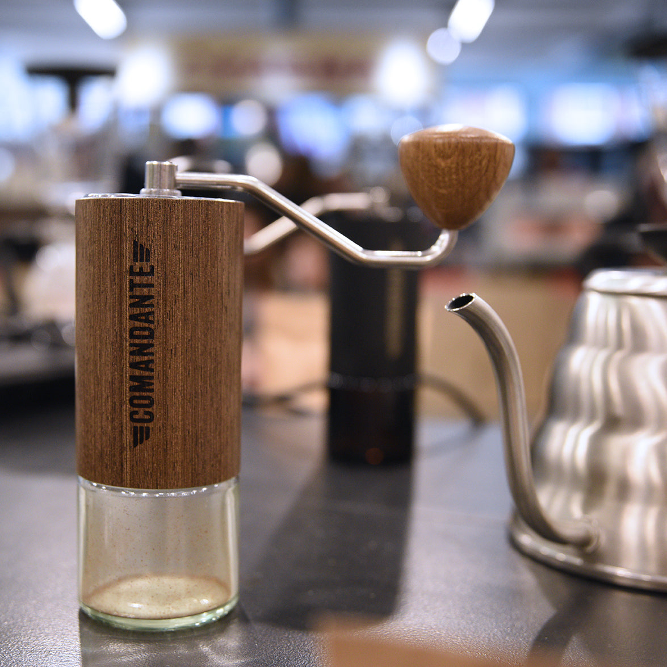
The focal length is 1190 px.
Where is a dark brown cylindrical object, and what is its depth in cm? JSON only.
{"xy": [158, 339], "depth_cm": 42.7}
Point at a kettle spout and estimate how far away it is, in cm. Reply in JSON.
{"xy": [518, 426], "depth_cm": 47.5}
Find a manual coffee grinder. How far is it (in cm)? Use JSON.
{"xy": [196, 370], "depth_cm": 43.3}
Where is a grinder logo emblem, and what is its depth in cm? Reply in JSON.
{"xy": [141, 342], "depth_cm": 42.7}
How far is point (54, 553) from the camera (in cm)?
52.2
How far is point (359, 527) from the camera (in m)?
0.577
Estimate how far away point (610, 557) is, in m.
0.501
